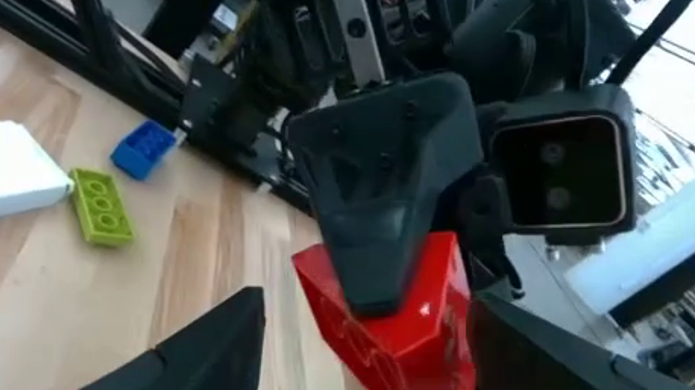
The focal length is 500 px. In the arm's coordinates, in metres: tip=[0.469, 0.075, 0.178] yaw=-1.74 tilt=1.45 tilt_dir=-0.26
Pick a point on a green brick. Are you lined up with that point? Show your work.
Green brick: pixel (105, 225)
Where the gripper would land, going straight down: (367, 309)
Gap right in the picture ≈ -0.065 m
Gap up in the picture ≈ 0.206 m
Picture right, in the arm's axes = (cos(yaw), sin(yaw)) = (cos(-1.74), sin(-1.74)) = (-0.168, -0.986)
Picture up, in the arm's axes = (-sin(yaw), cos(yaw)) = (0.986, -0.168)
Move = gap right × picture right + gap up × picture up = -0.065 × (-0.168, -0.986) + 0.206 × (0.986, -0.168) = (0.214, 0.029) m
New position = tip + move = (0.469, 0.075) + (0.214, 0.029) = (0.683, 0.104) m
Distance to move = √(0.214² + 0.029²) = 0.216 m
Lined up (within 0.02 m)? 0.216 ≥ 0.02, so no
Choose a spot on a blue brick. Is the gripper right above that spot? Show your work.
Blue brick: pixel (146, 144)
Where the gripper would land, going straight down: (367, 309)
Gap right in the picture ≈ -0.077 m
Gap up in the picture ≈ 0.315 m
Picture right, in the arm's axes = (cos(yaw), sin(yaw)) = (cos(-1.74), sin(-1.74)) = (-0.168, -0.986)
Picture up, in the arm's axes = (-sin(yaw), cos(yaw)) = (0.986, -0.168)
Move = gap right × picture right + gap up × picture up = -0.077 × (-0.168, -0.986) + 0.315 × (0.986, -0.168) = (0.324, 0.023) m
New position = tip + move = (0.469, 0.075) + (0.324, 0.023) = (0.793, 0.098) m
Distance to move = √(0.324² + 0.023²) = 0.325 m
Lined up (within 0.02 m)? 0.325 ≥ 0.02, so no
